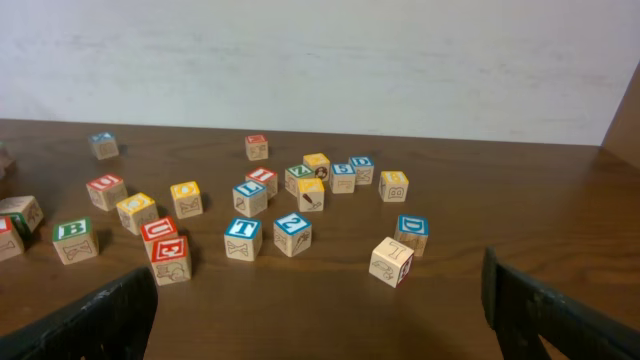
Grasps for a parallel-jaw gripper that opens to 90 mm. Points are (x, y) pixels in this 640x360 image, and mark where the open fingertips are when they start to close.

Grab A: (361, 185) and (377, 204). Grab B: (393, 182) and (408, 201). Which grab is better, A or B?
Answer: B

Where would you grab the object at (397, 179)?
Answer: [[370, 189], [412, 192]]

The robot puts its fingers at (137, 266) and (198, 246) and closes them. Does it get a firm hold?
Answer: Yes

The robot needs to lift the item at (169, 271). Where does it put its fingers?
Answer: [[138, 268], [198, 247]]

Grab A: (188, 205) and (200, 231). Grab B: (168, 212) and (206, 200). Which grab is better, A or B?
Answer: B

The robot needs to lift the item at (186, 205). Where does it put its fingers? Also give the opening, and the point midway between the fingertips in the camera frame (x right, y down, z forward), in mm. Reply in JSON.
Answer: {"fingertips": [[165, 211], [209, 201]], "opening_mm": 51, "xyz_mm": [-156, 34, 392]}

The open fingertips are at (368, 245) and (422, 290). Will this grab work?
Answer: Yes

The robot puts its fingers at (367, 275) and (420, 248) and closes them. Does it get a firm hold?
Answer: No

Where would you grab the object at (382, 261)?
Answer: [[368, 255], [413, 283]]

